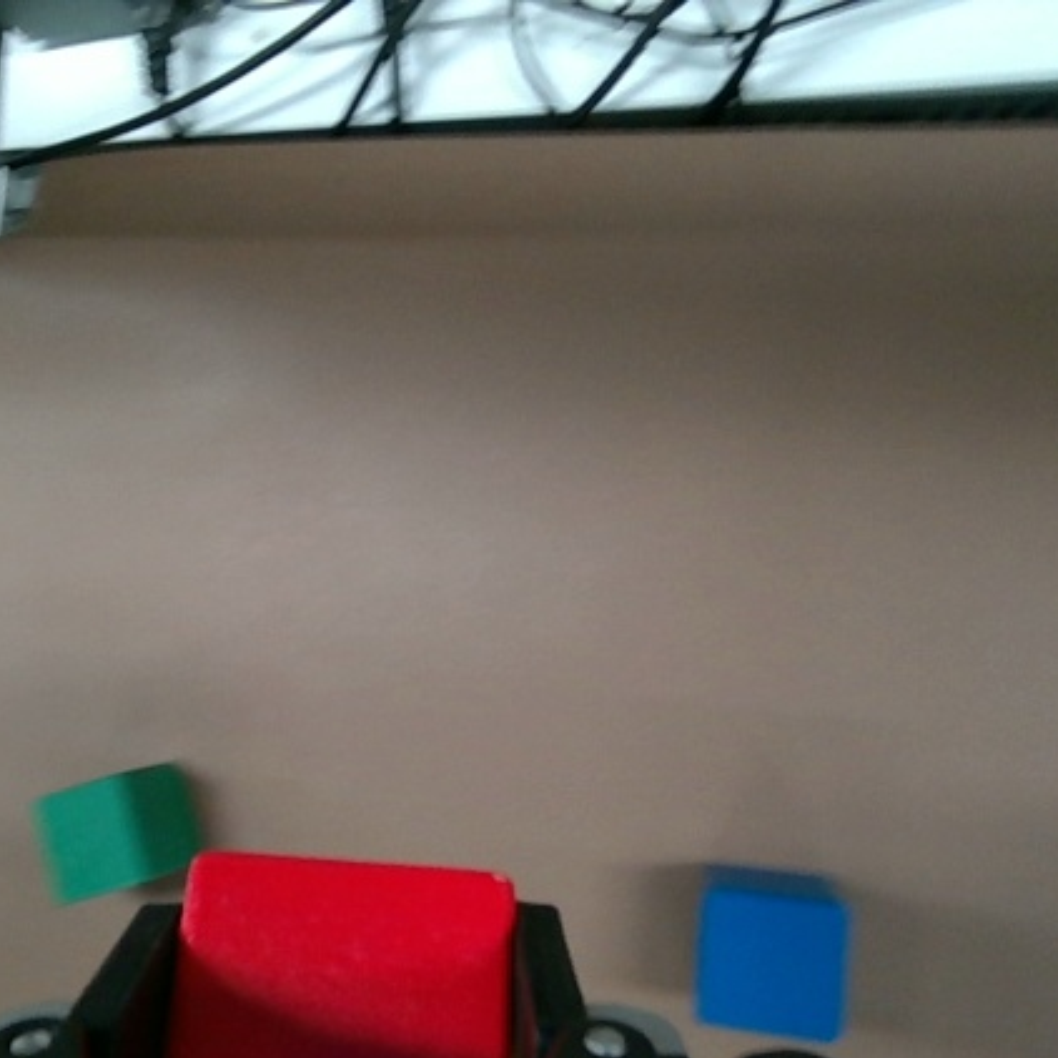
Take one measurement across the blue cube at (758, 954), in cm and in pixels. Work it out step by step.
Real size ≈ 5.1 cm
Endpoints: (695, 949), (847, 961)
Size in pixels = √((847 - 695)² + (961 - 949)²) = 152 px
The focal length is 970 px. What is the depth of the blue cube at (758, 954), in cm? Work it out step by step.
Distance = focal length · real size / size in pixels = 970 · 5.1 / 152 = 32.5 cm
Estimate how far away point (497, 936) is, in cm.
14.0
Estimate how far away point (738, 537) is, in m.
0.402
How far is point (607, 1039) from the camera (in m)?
0.115
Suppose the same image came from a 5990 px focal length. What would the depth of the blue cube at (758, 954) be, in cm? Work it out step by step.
Distance = focal length · real size / size in pixels = 5990 · 5.1 / 152 = 201.0 cm
